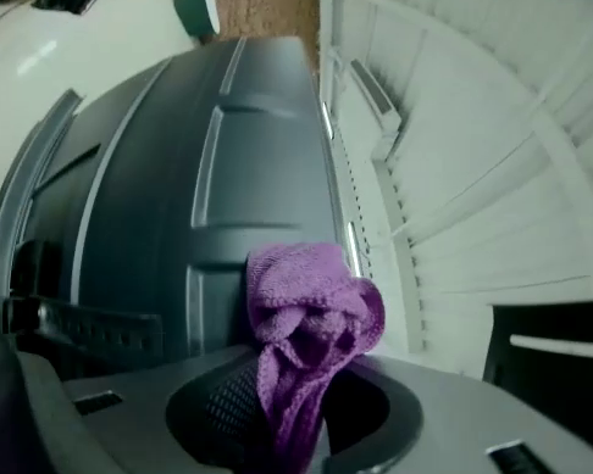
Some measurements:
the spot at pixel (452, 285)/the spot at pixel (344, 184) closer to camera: spot at pixel (452, 285)
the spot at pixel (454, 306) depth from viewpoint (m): 1.2
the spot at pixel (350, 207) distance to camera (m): 3.1
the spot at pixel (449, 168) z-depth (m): 1.2
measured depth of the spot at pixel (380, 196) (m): 2.1
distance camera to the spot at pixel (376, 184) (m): 2.1
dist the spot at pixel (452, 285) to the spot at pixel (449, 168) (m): 0.9
